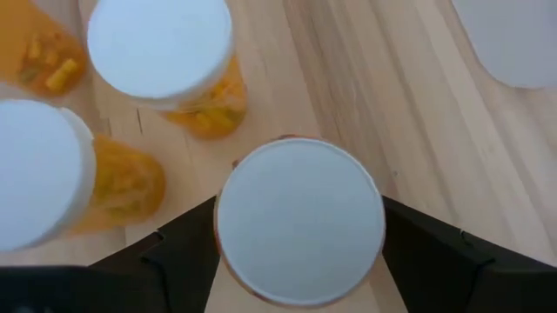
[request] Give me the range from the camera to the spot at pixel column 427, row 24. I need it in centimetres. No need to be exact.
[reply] Approximately 16 centimetres.
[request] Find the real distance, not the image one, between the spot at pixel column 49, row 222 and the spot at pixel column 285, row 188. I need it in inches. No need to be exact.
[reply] About 3 inches, straight-line.
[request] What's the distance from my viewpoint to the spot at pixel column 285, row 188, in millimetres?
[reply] Maybe 76 millimetres.
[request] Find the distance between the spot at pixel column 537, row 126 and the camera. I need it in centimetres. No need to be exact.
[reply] That's 14 centimetres.
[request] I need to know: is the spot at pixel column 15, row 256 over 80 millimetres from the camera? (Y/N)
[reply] Y
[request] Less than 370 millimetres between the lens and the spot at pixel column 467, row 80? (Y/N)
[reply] Y
